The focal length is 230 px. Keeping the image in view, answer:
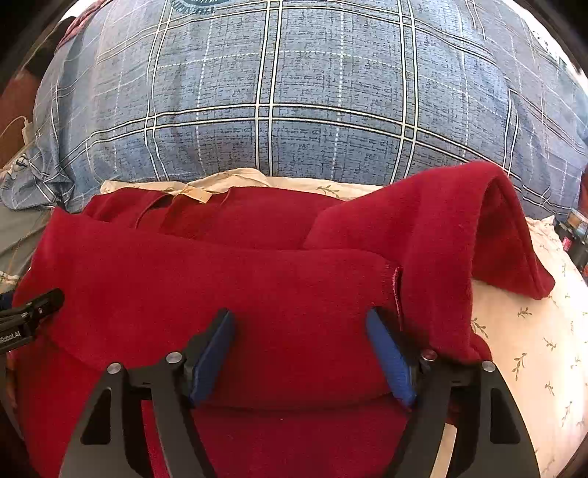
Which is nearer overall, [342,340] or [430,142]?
[342,340]

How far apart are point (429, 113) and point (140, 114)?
339mm

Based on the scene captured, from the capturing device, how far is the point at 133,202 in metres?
0.195

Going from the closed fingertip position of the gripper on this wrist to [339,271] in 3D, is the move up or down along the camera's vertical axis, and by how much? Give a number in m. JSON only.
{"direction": "up", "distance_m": 0.026}

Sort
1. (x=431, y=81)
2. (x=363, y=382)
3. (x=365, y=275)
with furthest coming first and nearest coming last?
(x=431, y=81)
(x=365, y=275)
(x=363, y=382)

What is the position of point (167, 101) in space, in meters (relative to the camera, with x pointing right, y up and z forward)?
(-0.153, 0.175, 0.188)

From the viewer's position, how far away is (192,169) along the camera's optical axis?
0.238 m

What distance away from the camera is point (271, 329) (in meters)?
0.098

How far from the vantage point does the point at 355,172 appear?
0.232 metres

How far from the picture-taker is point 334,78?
0.585ft

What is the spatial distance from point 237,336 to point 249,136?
0.199 metres

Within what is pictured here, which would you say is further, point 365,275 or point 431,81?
point 431,81

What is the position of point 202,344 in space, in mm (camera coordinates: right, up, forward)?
(-37, -36, 76)

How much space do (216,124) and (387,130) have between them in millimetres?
182

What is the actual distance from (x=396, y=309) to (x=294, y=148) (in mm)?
188

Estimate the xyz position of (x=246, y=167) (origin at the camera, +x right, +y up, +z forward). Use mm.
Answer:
(-57, 94, 236)

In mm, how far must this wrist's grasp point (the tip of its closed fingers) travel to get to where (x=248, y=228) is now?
73

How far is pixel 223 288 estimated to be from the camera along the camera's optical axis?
111 mm

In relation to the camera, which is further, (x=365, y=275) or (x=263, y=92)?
(x=263, y=92)

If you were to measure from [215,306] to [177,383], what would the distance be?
49 mm

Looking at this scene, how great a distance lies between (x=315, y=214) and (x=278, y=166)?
95 mm

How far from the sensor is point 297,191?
0.197 m

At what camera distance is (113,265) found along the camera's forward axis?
11.8 cm

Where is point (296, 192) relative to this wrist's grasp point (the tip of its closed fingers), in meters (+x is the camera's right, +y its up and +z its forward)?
(-0.003, 0.089, 0.068)

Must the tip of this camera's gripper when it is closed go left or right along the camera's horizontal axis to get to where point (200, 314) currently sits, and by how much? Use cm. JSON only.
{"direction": "left", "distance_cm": 5.0}

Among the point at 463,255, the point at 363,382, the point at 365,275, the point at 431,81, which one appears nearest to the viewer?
the point at 463,255

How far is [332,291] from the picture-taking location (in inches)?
4.20
